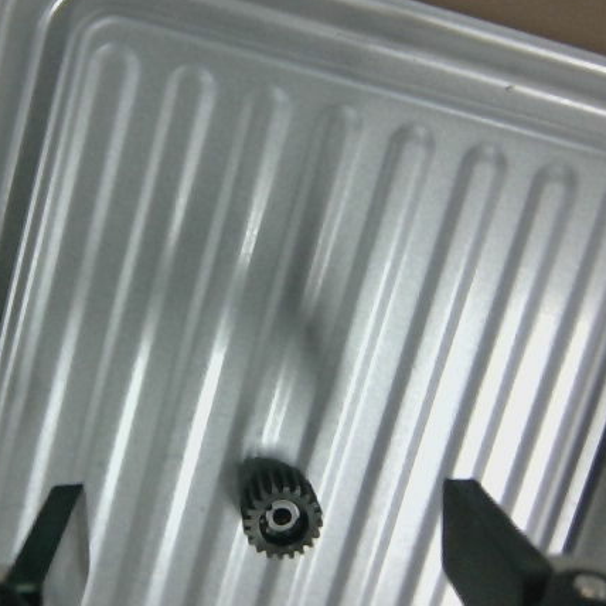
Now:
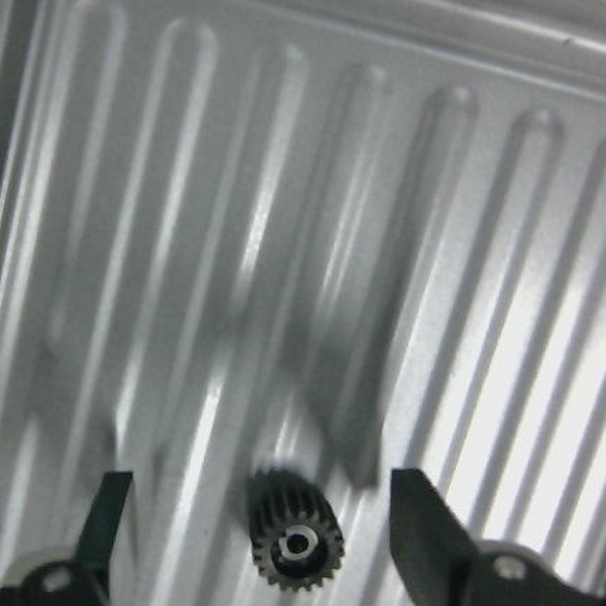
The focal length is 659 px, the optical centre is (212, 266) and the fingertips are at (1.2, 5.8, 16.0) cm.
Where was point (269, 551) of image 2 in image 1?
[257, 522]
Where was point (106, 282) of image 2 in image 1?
[119, 288]
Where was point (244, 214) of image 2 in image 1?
[237, 231]
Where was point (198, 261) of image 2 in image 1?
[198, 270]
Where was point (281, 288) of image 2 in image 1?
[268, 294]
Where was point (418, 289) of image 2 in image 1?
[385, 296]
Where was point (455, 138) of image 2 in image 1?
[415, 167]
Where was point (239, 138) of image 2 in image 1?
[234, 166]
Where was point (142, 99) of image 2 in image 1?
[151, 133]
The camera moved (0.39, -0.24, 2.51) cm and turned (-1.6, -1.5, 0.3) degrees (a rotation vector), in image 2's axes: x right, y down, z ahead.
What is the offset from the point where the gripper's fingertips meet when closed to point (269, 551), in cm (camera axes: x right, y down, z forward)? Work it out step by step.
Match in image 1: (257, 522)
Lens distortion: small
Without the rotation = (257, 522) rotated by (1.6, 1.5, -0.3) degrees = (275, 501)
Disparity in y = 501 − 551 = -50 px
Pixels from centre = 501 − 266 = 235 px
Depth = (focal length × move down − pixels from centre × move ahead) ÷ disparity = (659 × (-0.24) − 235 × 2.51) ÷ (-50) = (-158.16 − 589.85) ÷ (-50) = -748.01 ÷ (-50) = 15.0 cm
Right of the camera = (x − centre x) × depth ÷ focal length = (269 − 212) × 15.0 ÷ 659 = 1.3 cm
Down from the camera = (y − centre y) × depth ÷ focal length = (551 − 266) × 15.0 ÷ 659 = 6.5 cm
From the fingertips = (right, down, depth) − fingertips = (1.3, 6.5, 15.0) − (1.2, 5.8, 16.0) = (0.1, 0.7, -1.0) cm
Between the fingers? yes
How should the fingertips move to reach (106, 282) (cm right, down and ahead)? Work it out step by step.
Match in image 1: (119, 288)
Lens distortion: small
Without the rotation = (119, 288) rotated by (1.6, 1.5, -0.3) degrees = (137, 270)
Disparity in x = 137 − 106 = 31 px
Pixels from centre = 137 − 212 = -75 px
Depth = (focal length × move right − pixels from centre × move ahead) ÷ disparity = (659 × 0.39 − (-75) × 2.51) ÷ 31 = (257.01 − (-188.25)) ÷ 31 = 445.26 ÷ 31 = 14.4 cm
Right of the camera = (x − centre x) × depth ÷ focal length = (106 − 212) × 14.4 ÷ 659 = -2.3 cm
Down from the camera = (y − centre y) × depth ÷ focal length = (282 − 266) × 14.4 ÷ 659 = 0.3 cm
From the fingertips = (right, down, depth) − fingertips = (-2.3, 0.3, 14.4) − (1.2, 5.8, 16.0) = (-3.5, -5.5, -1.6) cm
Between the fingers? no
